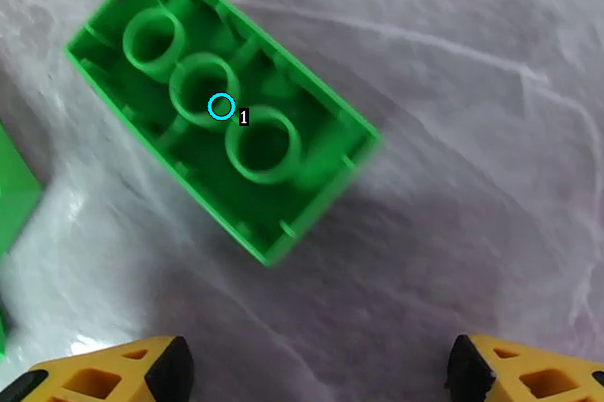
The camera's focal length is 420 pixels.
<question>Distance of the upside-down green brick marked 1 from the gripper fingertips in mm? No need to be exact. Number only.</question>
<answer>62</answer>
